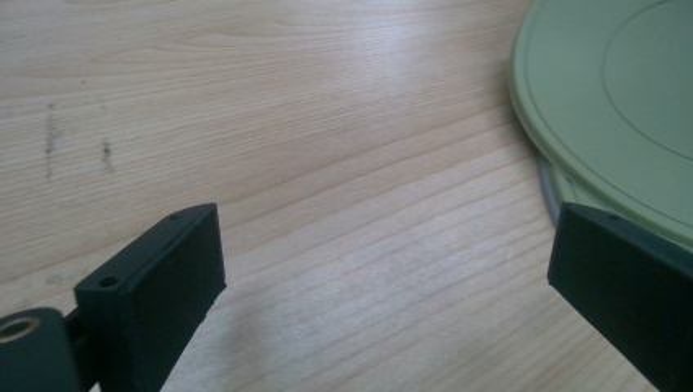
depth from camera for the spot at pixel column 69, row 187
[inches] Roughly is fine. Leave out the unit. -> 5
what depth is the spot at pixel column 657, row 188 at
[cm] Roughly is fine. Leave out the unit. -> 13
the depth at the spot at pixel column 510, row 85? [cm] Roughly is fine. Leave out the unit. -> 16
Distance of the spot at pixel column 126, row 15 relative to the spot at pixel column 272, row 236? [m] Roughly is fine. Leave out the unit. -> 0.16
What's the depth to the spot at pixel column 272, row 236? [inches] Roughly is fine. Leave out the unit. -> 5
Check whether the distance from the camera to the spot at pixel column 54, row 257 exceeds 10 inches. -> nope
